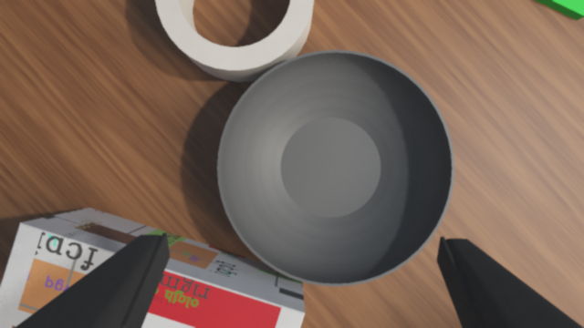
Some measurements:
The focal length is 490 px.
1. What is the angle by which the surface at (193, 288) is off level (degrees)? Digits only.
0
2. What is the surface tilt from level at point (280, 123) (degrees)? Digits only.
28
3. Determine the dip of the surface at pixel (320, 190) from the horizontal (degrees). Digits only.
0
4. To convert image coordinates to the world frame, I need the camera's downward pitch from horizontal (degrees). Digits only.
90
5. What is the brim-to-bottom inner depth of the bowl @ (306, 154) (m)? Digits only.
0.048
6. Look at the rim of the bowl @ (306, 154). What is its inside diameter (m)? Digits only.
0.153
